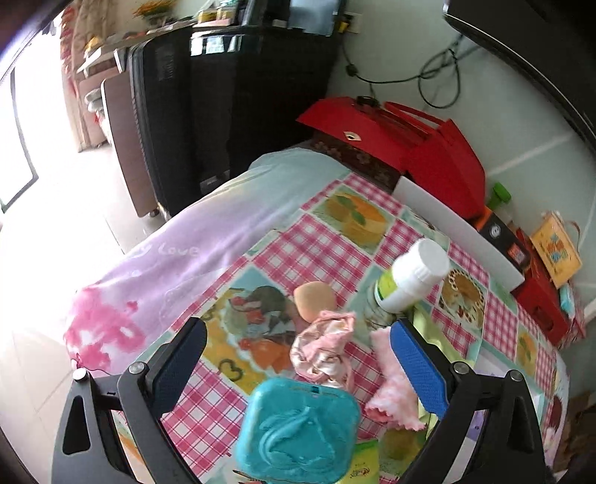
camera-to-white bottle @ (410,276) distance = 0.224 metres
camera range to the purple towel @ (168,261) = 0.259 metres
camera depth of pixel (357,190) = 0.413 metres
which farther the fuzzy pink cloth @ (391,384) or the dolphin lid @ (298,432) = The fuzzy pink cloth
